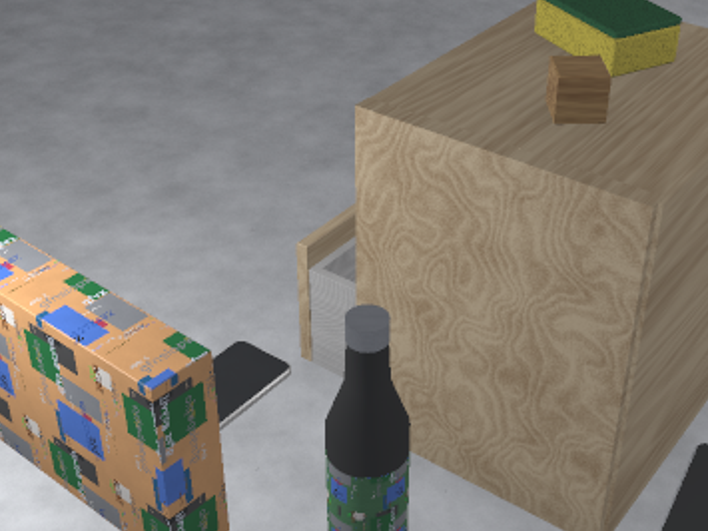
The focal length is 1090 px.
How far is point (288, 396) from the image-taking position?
1.001m

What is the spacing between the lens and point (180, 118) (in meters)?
1.456

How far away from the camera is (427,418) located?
905mm

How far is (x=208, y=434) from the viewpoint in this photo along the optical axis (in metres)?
0.801

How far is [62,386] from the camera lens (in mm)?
824

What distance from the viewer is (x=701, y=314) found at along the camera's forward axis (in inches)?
33.69

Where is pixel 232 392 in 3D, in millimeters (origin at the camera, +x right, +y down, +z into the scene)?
(-109, 114, 994)

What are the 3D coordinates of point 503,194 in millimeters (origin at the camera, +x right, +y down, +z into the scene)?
(103, -49, 744)

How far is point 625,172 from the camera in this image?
71.0 cm

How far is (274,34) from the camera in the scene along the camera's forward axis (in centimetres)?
168.8

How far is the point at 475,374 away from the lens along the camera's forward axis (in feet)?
2.771
